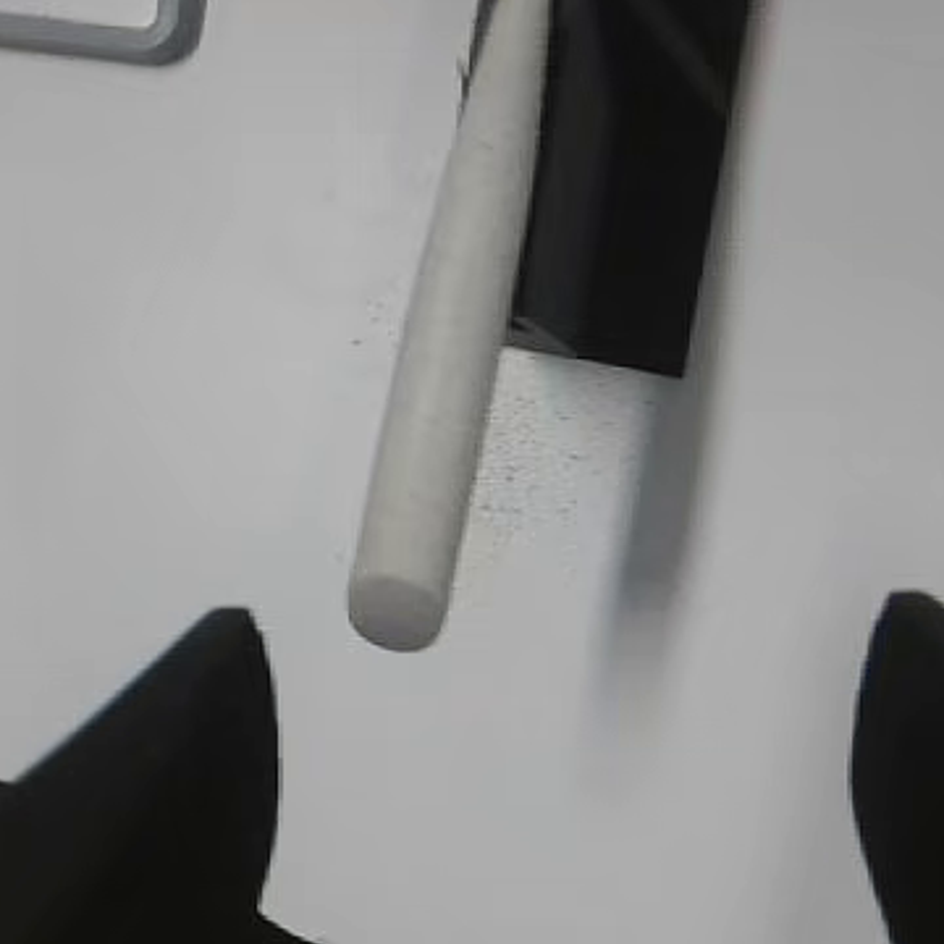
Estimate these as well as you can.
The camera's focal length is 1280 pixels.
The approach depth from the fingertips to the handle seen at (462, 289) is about 12.4 centimeters.
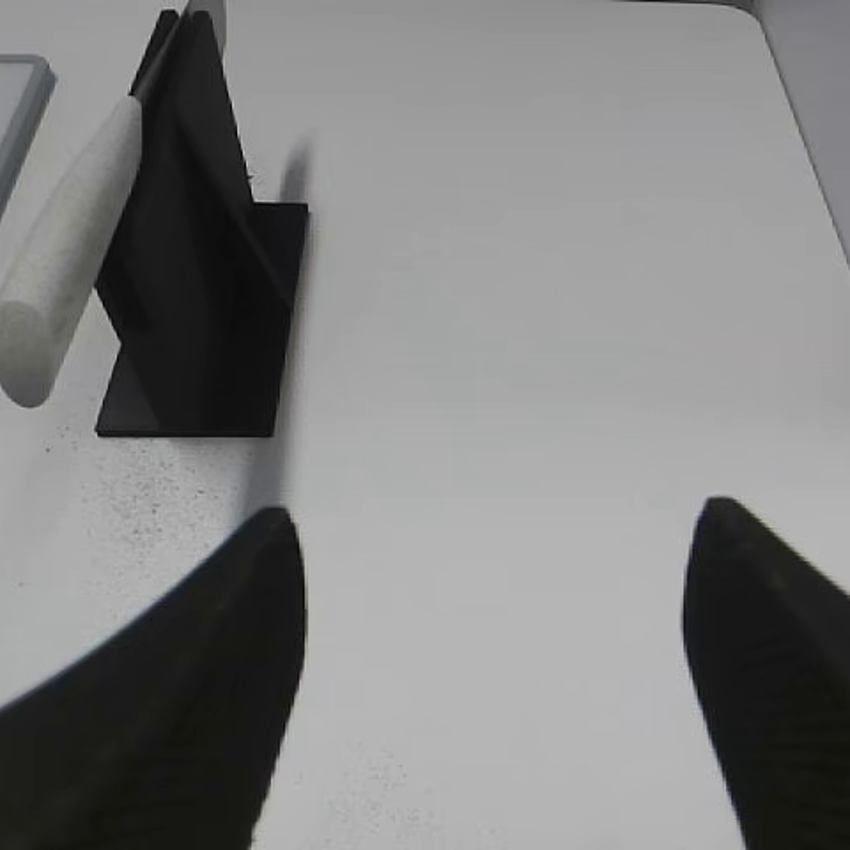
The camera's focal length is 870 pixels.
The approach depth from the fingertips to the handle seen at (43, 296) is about 14.4 centimeters.
